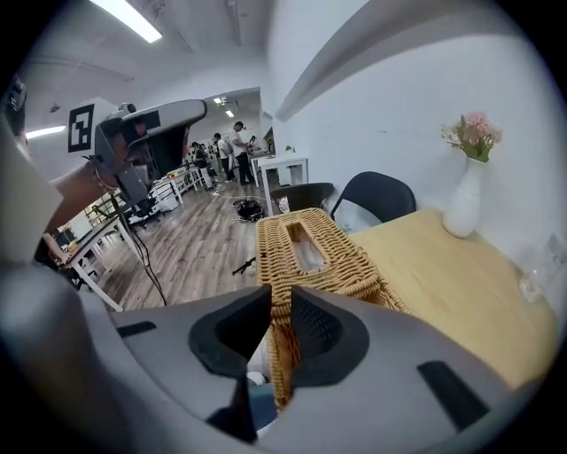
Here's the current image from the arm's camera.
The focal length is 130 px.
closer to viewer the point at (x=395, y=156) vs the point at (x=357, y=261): point at (x=357, y=261)
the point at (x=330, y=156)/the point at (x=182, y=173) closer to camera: point at (x=330, y=156)
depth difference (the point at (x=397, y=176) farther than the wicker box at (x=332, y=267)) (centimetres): 31.9
